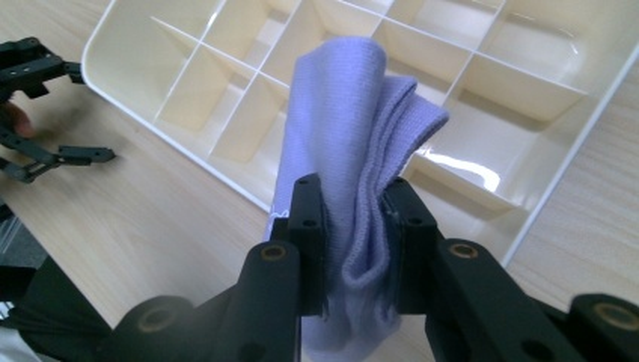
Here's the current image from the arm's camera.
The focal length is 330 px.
Question: Which one is less deep in the scene, the lavender cloth @ (354, 151) or the spot at pixel (547, 174)?
Answer: The lavender cloth @ (354, 151).

Question: Give the 3D distance separating the spot at pixel (91, 42) and the lavender cloth @ (354, 151). Use inches.
Answer: 9 in.

Question: Depth order question: does the spot at pixel (205, 189) come after the spot at pixel (588, 138) going away from the camera?
Answer: Yep.

Question: Which lies at the greater depth: the spot at pixel (178, 162) or the spot at pixel (476, 20)?
Answer: The spot at pixel (178, 162).

Question: From the camera, how far is the spot at pixel (91, 42)? Use inches.
Answer: 9 in.

Question: What depth does the camera see the spot at pixel (452, 163) at? Use inches.
Answer: 9 in.

Question: distance the spot at pixel (476, 20) and the spot at pixel (205, 189)
Use inches.
Answer: 9 in.

Question: Estimate how far the spot at pixel (452, 163) lies from the spot at pixel (547, 174) in the physical scene. Use inches.
Answer: 3 in.

